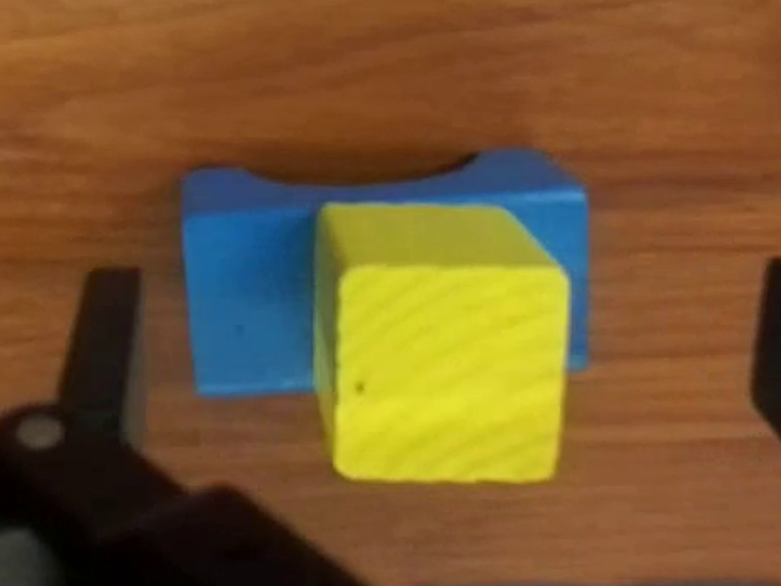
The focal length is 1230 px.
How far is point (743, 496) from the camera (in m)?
0.225
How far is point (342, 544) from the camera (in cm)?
22.7
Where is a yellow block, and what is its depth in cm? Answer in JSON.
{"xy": [442, 300], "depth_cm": 15.5}
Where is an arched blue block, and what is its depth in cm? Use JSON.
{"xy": [248, 216], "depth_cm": 18.5}
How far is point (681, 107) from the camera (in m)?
0.207
